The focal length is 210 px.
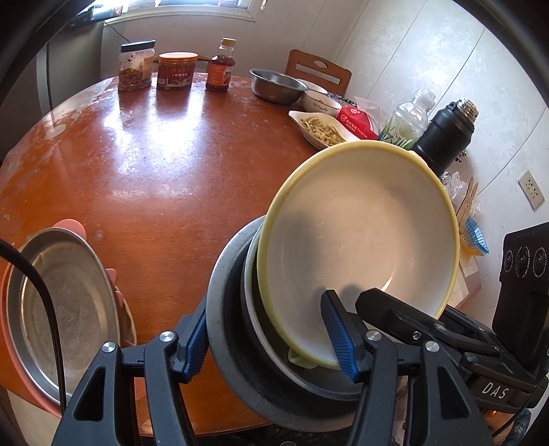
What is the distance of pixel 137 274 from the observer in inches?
6.63

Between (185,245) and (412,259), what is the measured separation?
7.83 inches

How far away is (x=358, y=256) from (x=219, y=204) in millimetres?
177

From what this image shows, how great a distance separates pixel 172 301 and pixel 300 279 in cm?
12.5

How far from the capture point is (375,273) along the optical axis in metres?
0.118

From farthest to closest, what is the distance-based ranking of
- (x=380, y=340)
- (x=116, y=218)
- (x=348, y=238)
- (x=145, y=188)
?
(x=145, y=188) → (x=116, y=218) → (x=348, y=238) → (x=380, y=340)

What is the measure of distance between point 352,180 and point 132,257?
0.200 meters

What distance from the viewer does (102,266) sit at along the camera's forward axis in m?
0.105

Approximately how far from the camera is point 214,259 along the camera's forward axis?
0.204 m

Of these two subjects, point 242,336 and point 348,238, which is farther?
point 348,238

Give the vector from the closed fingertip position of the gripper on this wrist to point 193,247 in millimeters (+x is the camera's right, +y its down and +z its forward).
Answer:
(-80, -26, 72)

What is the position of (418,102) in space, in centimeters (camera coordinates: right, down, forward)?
(25.2, -23.7, 23.8)

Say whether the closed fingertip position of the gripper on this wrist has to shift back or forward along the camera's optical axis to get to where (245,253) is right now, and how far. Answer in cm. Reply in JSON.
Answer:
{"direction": "back", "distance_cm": 2.0}

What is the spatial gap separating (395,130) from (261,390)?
404mm

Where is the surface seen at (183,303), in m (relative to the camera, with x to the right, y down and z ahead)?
(-0.080, 0.057, 0.172)

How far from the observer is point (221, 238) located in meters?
0.219

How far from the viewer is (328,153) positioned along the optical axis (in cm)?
8.7

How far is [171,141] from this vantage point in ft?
0.910

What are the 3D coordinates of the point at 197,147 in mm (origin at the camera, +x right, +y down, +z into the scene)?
(-115, -141, 286)

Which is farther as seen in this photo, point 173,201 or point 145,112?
point 145,112

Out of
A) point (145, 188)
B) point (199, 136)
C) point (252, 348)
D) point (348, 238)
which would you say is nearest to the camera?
point (252, 348)

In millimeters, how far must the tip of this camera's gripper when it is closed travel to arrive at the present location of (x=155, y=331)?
112

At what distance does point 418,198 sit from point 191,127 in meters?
0.356

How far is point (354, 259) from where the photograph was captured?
0.116 metres

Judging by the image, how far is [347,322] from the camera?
0.281ft

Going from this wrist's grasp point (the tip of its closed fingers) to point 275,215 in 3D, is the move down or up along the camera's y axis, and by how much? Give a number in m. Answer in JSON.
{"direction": "up", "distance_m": 0.045}

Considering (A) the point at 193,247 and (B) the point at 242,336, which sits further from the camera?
(A) the point at 193,247
